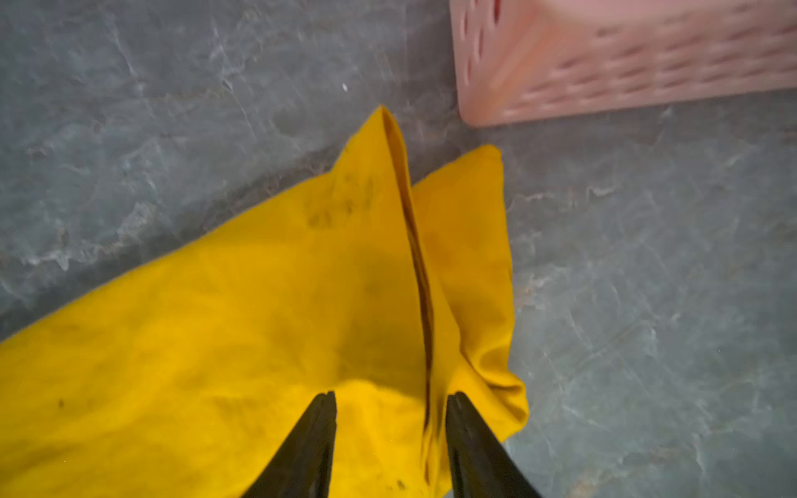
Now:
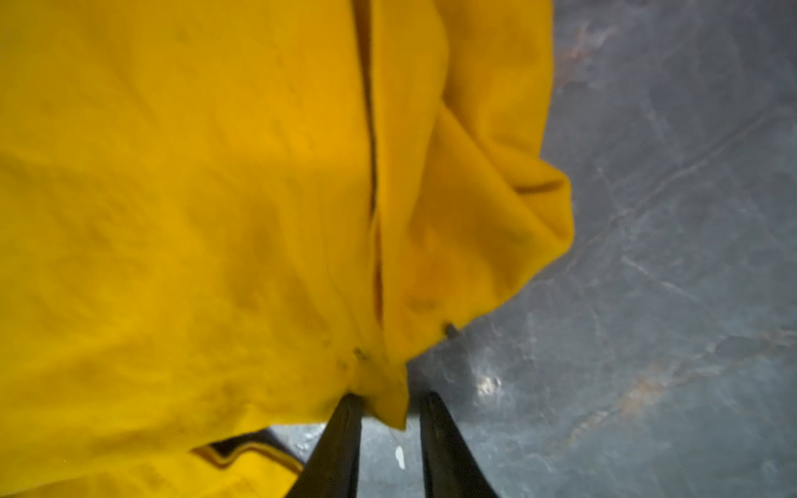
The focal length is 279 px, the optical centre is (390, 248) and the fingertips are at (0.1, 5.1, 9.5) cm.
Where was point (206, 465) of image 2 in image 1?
out of view
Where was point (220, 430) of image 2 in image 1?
out of view
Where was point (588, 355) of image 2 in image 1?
[545, 466]
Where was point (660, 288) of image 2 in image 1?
[586, 423]
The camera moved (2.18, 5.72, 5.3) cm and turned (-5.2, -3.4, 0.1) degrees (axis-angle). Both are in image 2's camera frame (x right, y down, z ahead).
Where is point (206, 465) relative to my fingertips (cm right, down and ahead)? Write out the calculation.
Match in image 1: out of view, so can't triangulate
Depth ≈ 9.7 cm
Right of the camera ≈ -6.5 cm
Down from the camera ≈ 7.1 cm
From the fingertips = (right, down, depth) - fingertips = (-6.5, 7.1, 9.7) - (0.1, 5.1, 9.5) = (-6.6, 2.0, 0.2) cm
Is that point where the fingertips would close? no
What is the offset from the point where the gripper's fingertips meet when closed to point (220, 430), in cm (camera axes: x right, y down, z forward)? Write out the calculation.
Match in image 1: out of view, so can't triangulate
Depth ≈ 9.2 cm
Right of the camera ≈ -5.6 cm
Down from the camera ≈ 5.6 cm
From the fingertips = (right, down, depth) - fingertips = (-5.6, 5.6, 9.2) - (0.1, 5.1, 9.5) = (-5.7, 0.5, -0.3) cm
Is that point where the fingertips would close? no
